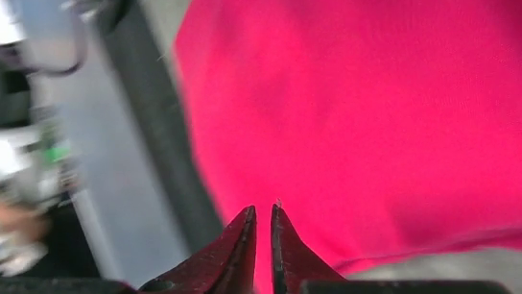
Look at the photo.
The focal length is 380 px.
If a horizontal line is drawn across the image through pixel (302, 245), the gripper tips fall above it.
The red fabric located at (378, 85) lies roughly 9 centimetres from the fingertips.
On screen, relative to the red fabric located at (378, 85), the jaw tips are lower.
